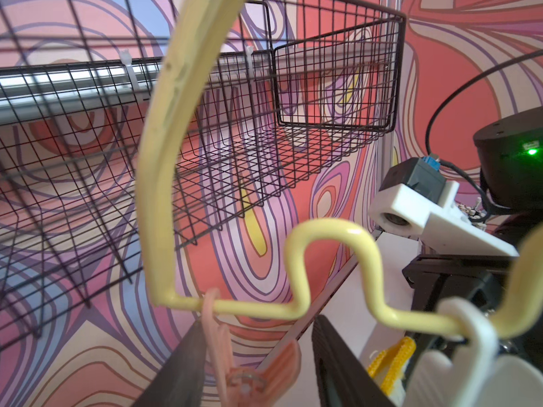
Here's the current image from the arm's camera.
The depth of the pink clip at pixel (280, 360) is 0.101m.
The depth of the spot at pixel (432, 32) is 0.487m.
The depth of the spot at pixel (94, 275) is 0.228m.
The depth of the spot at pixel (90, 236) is 0.220m.
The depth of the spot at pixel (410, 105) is 0.564m.
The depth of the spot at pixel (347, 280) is 0.547m.
